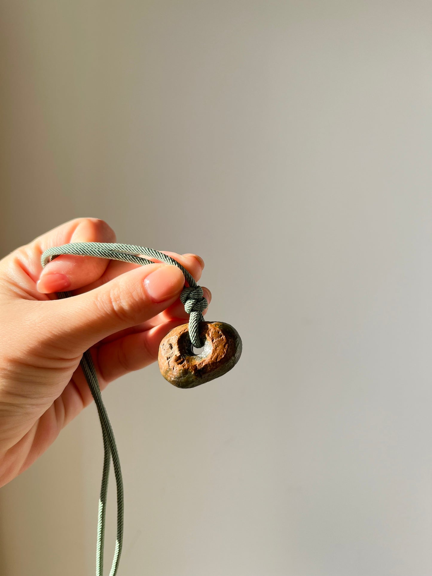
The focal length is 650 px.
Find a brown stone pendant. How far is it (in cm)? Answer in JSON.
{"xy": [201, 362], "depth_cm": 26.2}
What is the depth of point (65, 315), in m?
0.27
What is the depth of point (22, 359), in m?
0.28
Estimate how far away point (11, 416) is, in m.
0.30
